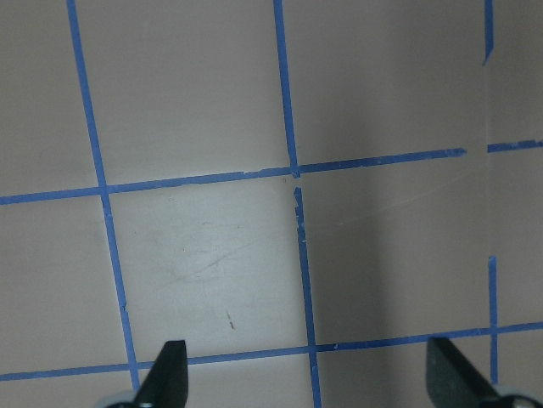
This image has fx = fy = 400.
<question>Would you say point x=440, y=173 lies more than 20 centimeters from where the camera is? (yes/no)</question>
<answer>yes</answer>
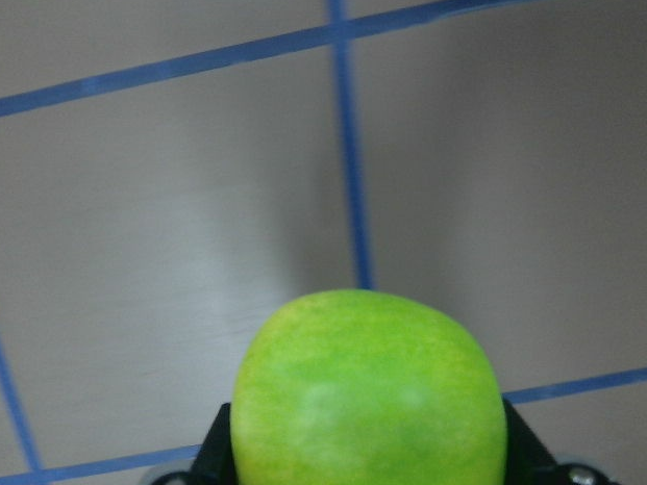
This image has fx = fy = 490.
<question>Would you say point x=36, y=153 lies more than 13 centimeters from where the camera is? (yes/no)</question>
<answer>yes</answer>
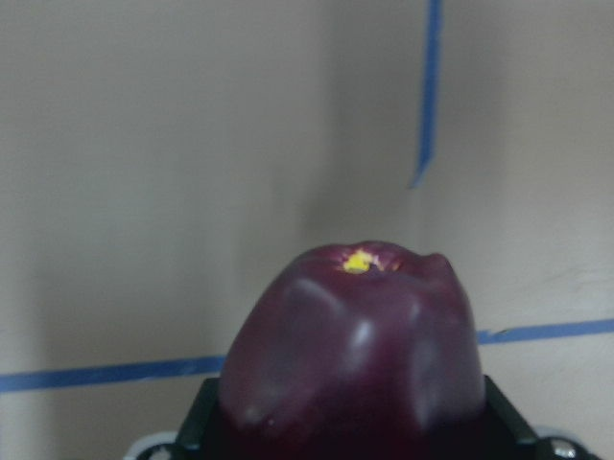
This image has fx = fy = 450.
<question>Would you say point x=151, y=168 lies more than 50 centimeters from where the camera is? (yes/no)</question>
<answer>no</answer>
